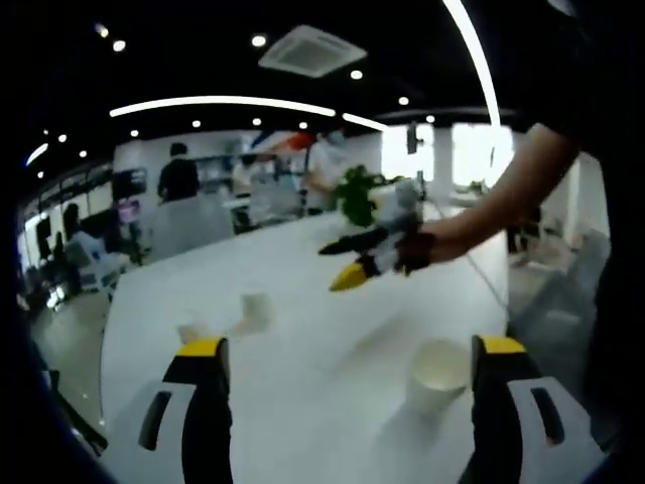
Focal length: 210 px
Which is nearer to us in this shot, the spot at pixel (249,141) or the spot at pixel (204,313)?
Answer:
spot at pixel (204,313)
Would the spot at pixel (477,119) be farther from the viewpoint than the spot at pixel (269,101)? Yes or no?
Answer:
Yes
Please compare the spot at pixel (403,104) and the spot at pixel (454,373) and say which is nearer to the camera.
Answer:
spot at pixel (454,373)
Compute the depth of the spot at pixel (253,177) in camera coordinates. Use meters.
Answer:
4.49
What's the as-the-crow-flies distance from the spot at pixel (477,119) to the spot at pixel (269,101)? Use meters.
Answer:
4.53
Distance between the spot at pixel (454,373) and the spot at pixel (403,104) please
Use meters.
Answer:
5.37
